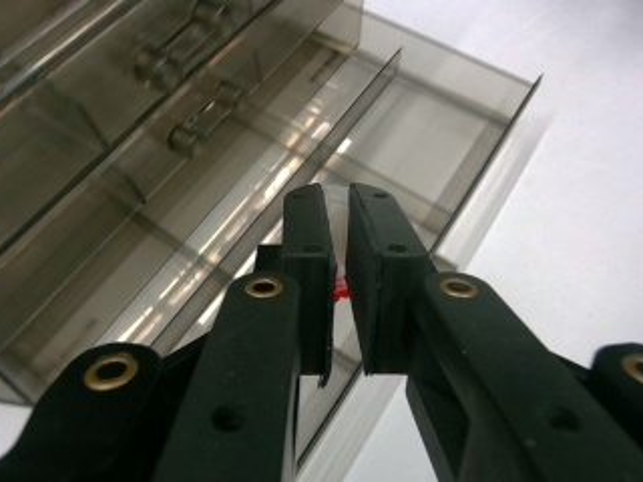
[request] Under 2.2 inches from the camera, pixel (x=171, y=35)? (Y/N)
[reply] N
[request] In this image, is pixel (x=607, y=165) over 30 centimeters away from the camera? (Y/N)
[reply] N
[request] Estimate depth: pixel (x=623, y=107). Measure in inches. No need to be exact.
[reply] Looks like 9 inches.
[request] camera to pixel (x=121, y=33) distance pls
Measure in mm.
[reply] About 115 millimeters from the camera.
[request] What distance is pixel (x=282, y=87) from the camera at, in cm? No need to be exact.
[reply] That's 24 centimeters.
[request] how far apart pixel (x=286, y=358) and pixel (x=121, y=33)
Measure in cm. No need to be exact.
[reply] It's about 10 centimeters.
